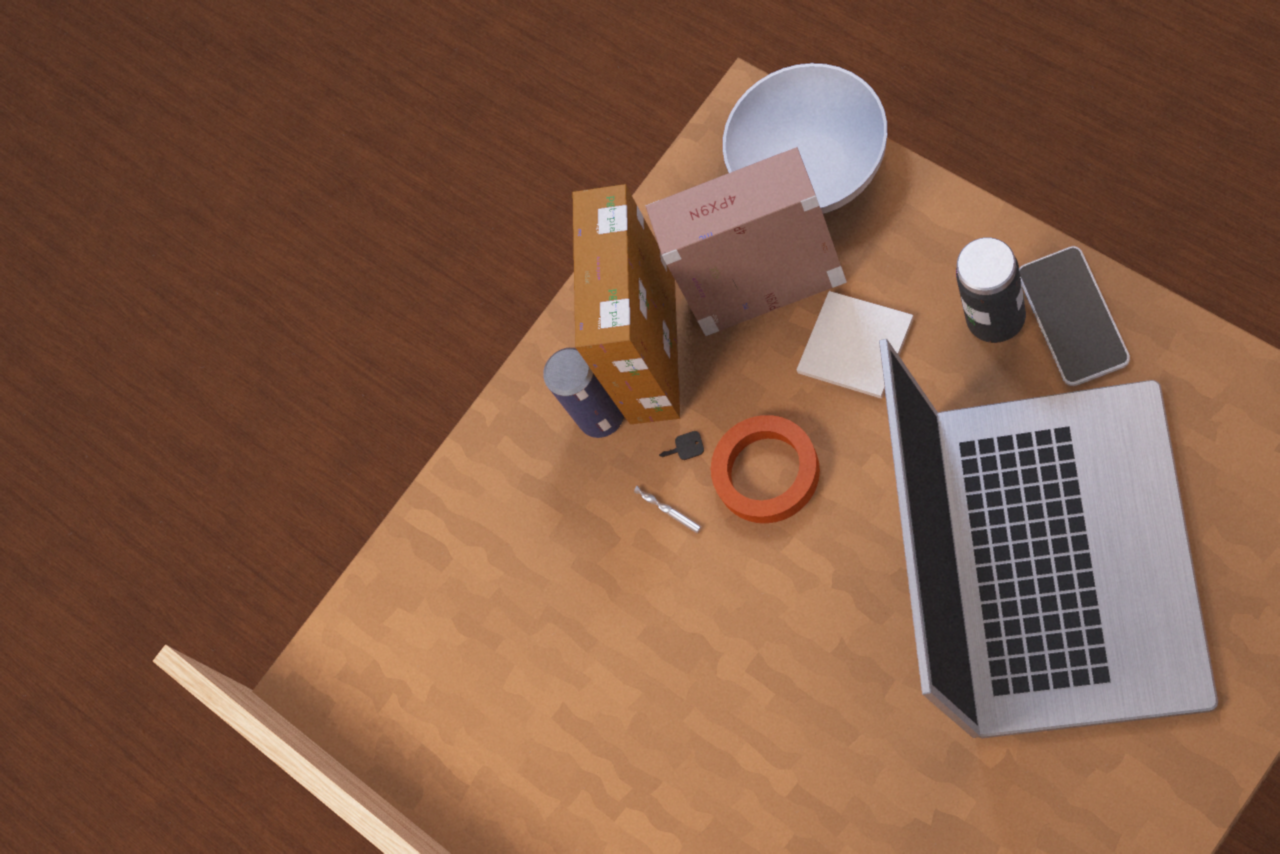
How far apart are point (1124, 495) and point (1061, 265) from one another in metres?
0.260

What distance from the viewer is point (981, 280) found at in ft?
6.104

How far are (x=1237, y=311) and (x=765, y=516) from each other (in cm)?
109.9

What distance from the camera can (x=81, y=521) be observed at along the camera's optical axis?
10.115ft

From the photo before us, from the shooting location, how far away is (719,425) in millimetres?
2022

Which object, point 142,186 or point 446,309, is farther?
point 142,186

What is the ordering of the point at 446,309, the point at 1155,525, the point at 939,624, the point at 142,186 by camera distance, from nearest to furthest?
the point at 939,624 → the point at 1155,525 → the point at 446,309 → the point at 142,186

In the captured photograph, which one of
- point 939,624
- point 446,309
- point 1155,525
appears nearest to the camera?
point 939,624

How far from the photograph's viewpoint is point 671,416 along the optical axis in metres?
2.028

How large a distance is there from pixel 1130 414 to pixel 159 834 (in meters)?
1.661

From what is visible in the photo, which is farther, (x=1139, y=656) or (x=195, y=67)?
(x=195, y=67)

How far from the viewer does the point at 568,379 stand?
6.344 ft

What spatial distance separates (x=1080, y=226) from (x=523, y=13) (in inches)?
39.93

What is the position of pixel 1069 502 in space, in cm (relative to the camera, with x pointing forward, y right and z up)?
(188.7, 42.4, -7.5)

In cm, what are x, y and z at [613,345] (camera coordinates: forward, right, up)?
(185.0, -2.6, 7.9)

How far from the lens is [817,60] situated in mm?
3047

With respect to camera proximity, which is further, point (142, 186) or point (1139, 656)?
point (142, 186)

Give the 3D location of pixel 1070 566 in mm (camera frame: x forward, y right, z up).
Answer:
(1864, 420, -136)

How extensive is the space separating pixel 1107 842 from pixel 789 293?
0.647 meters

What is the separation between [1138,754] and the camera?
1.799 metres

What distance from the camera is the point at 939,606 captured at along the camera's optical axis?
5.773 feet

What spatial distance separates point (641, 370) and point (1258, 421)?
61.1 cm

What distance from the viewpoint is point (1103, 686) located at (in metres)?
1.817
